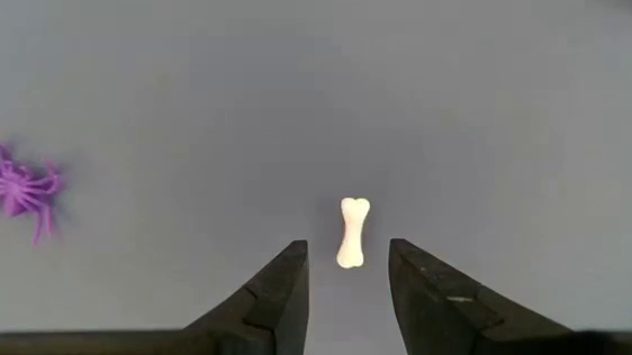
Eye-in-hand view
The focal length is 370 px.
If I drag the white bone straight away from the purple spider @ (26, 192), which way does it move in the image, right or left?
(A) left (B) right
(B)
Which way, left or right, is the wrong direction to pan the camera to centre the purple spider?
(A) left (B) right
(B)
